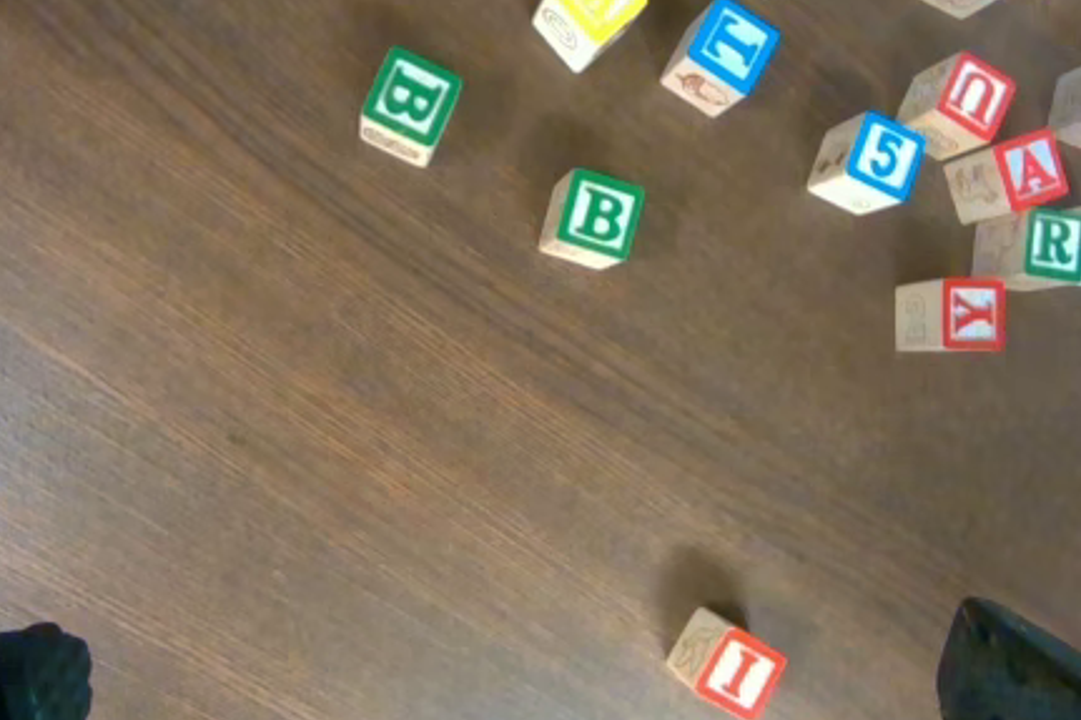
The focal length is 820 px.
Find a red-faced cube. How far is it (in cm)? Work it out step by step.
Location: (726, 666)
Endpoints: (707, 698), (745, 633)
Size in pixels = sqrt((745 - 707)^2 + (698 - 633)^2) = 75 px
Actual size: about 3.0 cm
Distance = focal length * actual size / size in pixels = 820 * 3.0 / 75 = 32.8 cm
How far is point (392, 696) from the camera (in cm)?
33.7
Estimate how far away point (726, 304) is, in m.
0.360
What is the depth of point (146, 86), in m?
0.322
